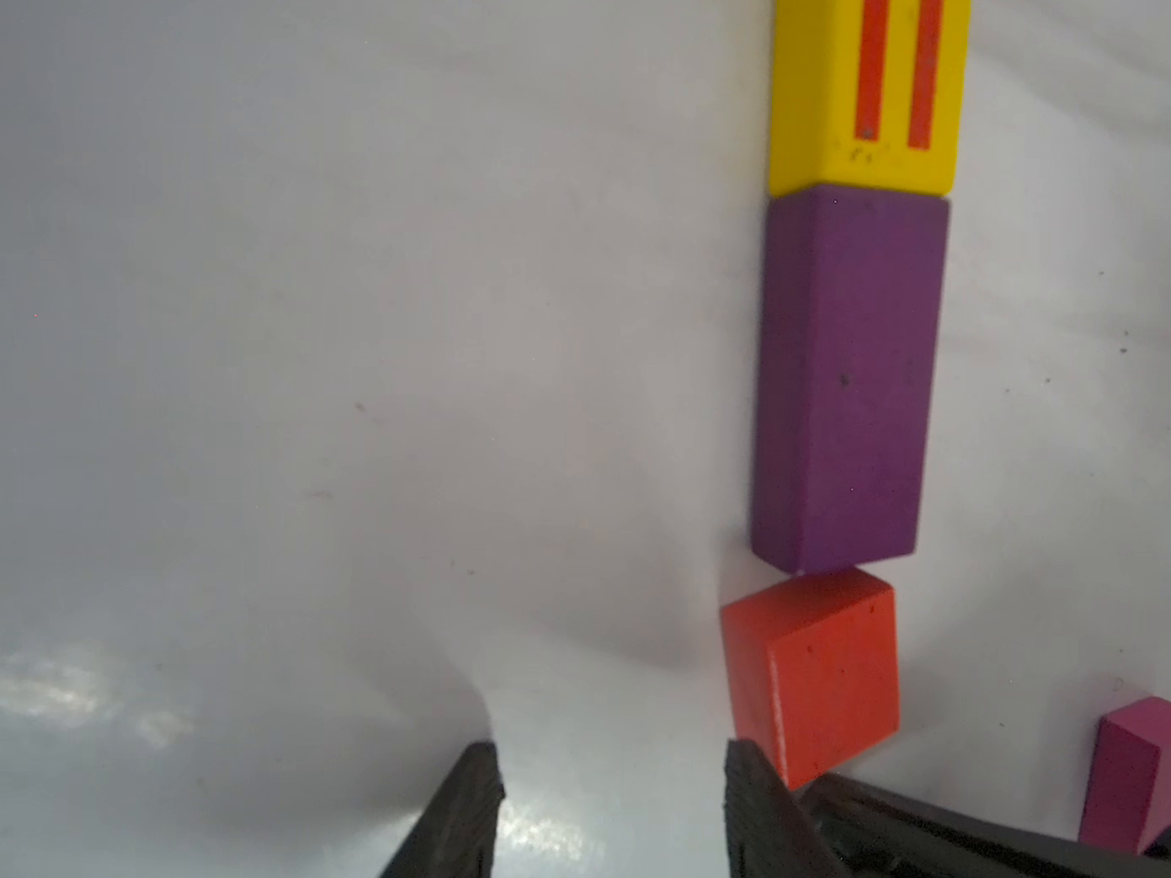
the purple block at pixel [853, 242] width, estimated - 0.030 m
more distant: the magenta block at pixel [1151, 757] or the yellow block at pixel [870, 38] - the magenta block
